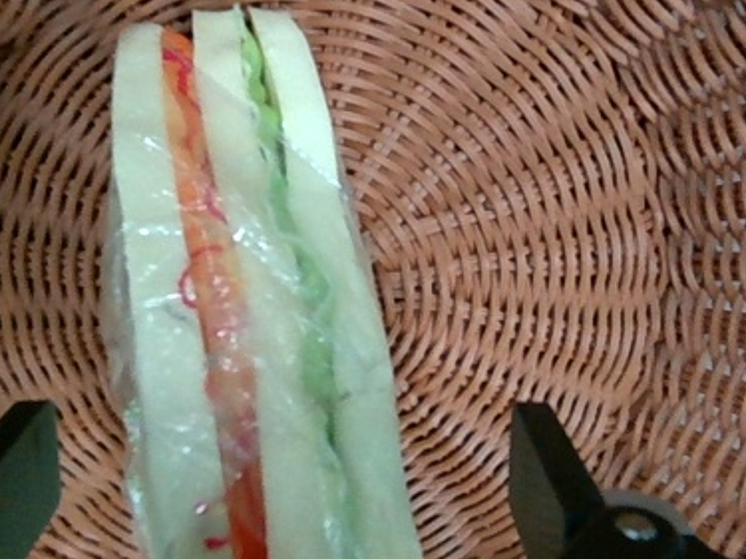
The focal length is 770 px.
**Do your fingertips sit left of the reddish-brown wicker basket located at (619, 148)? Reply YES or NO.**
YES

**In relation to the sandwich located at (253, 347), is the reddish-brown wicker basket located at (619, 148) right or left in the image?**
right

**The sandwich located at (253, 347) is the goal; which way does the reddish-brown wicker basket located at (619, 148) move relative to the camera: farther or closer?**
closer

